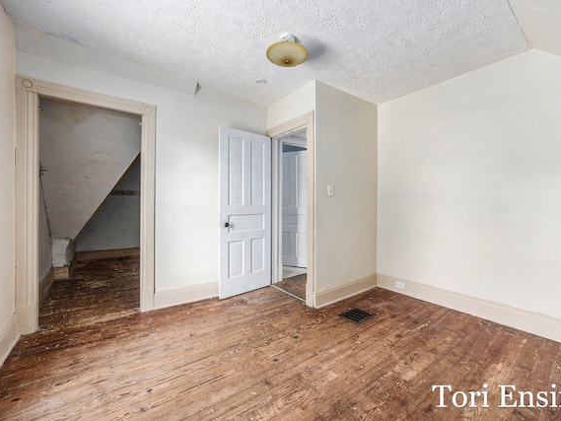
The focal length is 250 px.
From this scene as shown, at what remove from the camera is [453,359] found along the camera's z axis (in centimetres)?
182

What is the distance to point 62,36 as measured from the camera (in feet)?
7.05

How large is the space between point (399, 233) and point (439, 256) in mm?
537

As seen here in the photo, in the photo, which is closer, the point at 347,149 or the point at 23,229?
the point at 23,229

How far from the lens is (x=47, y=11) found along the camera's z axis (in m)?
1.86

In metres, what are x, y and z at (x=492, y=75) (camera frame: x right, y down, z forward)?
(2.12, -1.35, 2.38)

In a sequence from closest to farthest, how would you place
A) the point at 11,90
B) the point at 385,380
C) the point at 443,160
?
the point at 385,380, the point at 11,90, the point at 443,160

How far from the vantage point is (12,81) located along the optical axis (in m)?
2.12

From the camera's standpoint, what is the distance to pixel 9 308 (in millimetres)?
2071

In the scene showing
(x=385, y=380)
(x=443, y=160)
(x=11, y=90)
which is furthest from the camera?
(x=443, y=160)

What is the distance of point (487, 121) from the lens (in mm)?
2431

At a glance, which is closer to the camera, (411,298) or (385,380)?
(385,380)

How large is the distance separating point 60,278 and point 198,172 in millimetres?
2985

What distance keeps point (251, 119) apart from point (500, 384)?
11.7 ft

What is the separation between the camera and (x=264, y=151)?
3.40 m

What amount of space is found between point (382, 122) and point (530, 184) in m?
1.81

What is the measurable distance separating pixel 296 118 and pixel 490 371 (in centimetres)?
291

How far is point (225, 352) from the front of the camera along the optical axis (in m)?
1.97

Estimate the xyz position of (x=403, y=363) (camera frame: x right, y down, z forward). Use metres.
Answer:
(0.92, 1.13, 1.79)

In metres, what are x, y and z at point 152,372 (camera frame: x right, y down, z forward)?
(-0.89, 1.14, 1.76)

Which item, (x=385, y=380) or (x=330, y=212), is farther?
(x=330, y=212)

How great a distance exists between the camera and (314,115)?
2770mm

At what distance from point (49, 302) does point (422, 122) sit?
4948 mm
